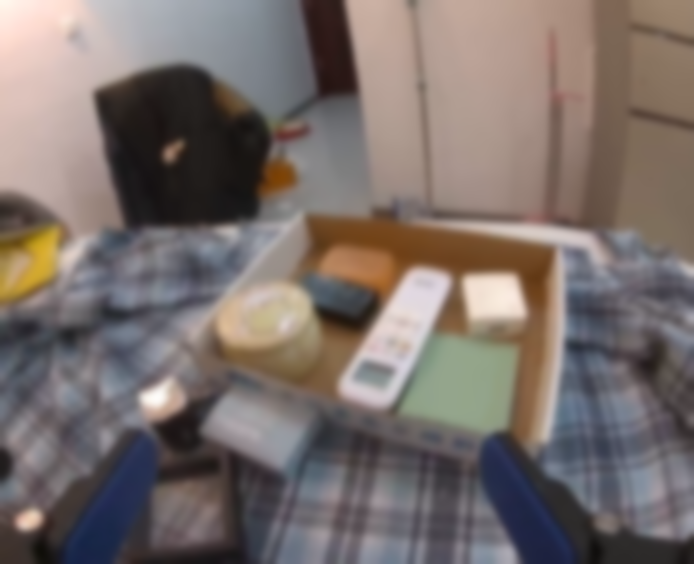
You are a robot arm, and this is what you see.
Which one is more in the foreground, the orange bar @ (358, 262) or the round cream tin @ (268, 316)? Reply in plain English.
The round cream tin.
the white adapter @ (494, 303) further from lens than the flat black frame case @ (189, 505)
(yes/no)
yes
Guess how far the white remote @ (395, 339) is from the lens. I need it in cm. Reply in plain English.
I'd estimate 28.8 cm.
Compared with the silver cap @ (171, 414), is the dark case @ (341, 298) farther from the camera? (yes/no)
yes
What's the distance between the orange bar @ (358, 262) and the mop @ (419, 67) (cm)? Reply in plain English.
approx 136.2 cm
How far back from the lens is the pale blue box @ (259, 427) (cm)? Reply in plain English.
Looks like 23.7 cm.
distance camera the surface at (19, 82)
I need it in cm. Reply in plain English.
I'd say 122.6 cm.
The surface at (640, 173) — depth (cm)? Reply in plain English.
That's 98.3 cm.
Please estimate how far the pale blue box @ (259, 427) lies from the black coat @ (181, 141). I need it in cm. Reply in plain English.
I get 137.6 cm.
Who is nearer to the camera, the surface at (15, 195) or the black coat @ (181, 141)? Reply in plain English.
Pretty sure it's the surface at (15, 195).
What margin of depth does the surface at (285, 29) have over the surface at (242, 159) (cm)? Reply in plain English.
Roughly 198.1 cm.
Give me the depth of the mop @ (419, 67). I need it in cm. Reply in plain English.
The depth is 142.5 cm.
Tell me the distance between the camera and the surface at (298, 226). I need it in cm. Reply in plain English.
Around 38.7 cm.
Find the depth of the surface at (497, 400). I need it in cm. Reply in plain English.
Its depth is about 24.7 cm.
